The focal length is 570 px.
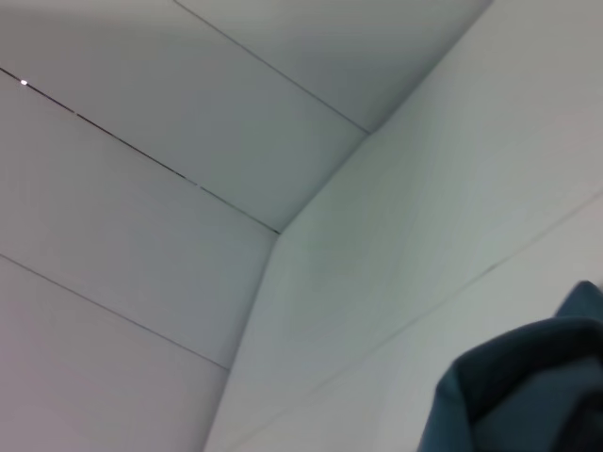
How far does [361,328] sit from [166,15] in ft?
2.266

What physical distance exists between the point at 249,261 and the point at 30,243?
463mm

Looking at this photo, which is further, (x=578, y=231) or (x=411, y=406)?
(x=411, y=406)

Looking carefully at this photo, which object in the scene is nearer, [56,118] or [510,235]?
[510,235]

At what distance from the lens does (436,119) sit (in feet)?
2.827

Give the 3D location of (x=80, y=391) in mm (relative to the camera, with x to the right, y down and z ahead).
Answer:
(-395, 284, 1006)

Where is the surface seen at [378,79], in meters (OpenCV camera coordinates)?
(0.130, -0.271, 1.039)

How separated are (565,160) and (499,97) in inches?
8.39

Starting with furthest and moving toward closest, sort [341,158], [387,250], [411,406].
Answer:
1. [341,158]
2. [387,250]
3. [411,406]

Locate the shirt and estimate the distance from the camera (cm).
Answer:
(529, 387), 38.1 cm

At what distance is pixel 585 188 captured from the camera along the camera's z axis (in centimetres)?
47.2

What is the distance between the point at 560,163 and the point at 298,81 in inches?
25.56

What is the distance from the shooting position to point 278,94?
1113mm

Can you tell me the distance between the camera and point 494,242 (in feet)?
1.798

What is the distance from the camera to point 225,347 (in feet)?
3.943

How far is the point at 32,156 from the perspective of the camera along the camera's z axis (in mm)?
1152

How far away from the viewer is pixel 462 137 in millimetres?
742

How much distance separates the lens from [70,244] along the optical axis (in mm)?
1113
